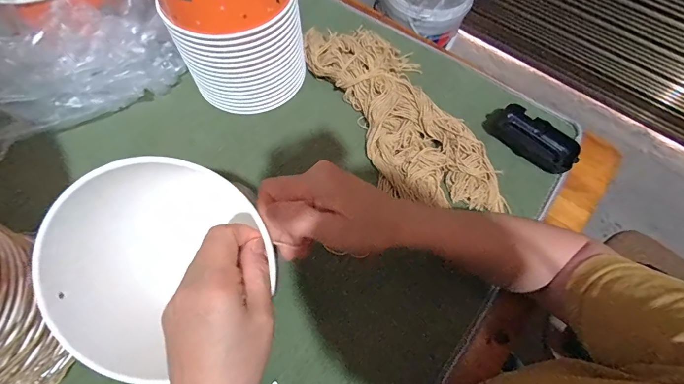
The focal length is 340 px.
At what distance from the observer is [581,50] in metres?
1.338

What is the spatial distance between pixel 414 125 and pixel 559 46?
130.9cm

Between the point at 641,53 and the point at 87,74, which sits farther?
the point at 641,53

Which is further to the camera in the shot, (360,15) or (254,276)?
(360,15)

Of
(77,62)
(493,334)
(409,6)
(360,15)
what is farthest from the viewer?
(409,6)

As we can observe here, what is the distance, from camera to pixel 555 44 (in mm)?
1381

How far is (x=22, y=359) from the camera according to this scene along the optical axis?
0.940 ft

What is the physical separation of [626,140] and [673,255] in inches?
31.01

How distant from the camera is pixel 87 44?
40.9 cm

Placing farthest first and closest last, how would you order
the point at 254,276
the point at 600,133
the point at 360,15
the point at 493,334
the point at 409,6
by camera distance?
the point at 600,133
the point at 409,6
the point at 360,15
the point at 493,334
the point at 254,276

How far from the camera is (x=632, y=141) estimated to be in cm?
130.6

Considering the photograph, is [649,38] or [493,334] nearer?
[493,334]

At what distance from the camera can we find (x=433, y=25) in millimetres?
1121

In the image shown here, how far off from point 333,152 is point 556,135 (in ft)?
0.982

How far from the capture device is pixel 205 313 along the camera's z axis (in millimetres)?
201

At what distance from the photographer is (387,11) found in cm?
118.5

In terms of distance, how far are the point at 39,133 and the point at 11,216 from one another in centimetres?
14.1

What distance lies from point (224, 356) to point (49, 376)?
0.255 metres

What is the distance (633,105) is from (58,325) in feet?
5.895

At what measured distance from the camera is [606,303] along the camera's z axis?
0.266 meters

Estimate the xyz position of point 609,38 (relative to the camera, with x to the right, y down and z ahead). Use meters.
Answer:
(0.991, -0.571, 1.247)

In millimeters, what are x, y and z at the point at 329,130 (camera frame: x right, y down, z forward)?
(-17, -87, 475)

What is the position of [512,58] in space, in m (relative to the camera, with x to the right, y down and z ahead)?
(0.754, -0.591, 1.485)
